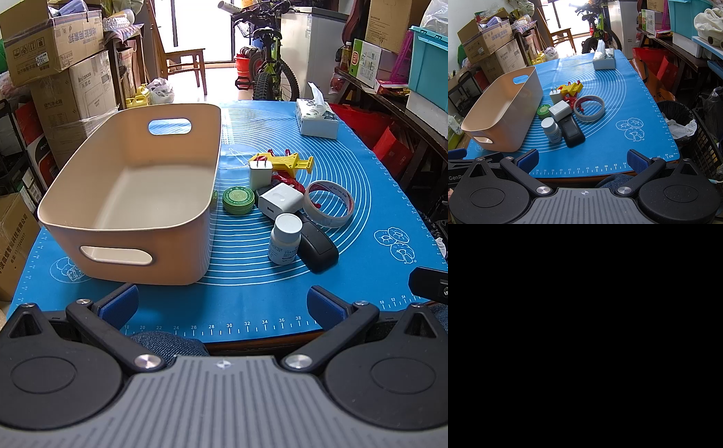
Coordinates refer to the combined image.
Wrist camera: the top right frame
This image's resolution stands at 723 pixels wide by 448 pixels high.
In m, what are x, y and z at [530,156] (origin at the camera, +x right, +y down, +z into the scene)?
(-0.048, 0.039, 0.110)

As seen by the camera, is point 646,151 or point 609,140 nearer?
point 646,151

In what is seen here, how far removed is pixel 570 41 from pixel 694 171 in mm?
2332

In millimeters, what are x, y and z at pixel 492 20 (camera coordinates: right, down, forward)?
(-832, -841, 821)

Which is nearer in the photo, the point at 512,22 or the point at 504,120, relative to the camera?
the point at 504,120

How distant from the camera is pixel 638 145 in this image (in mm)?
289

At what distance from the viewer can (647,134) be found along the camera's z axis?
306mm

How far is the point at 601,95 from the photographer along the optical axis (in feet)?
1.442

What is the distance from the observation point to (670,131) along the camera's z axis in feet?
0.969

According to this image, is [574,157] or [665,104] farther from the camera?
[665,104]

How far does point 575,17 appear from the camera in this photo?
2.722m

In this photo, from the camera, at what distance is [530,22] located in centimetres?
150.0

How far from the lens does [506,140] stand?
11.40 inches

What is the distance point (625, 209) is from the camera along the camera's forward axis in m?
0.043

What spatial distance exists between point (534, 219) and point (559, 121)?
334mm

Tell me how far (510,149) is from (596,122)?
241mm

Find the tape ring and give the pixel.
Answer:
[589, 108]

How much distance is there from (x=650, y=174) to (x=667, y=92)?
87.8 cm
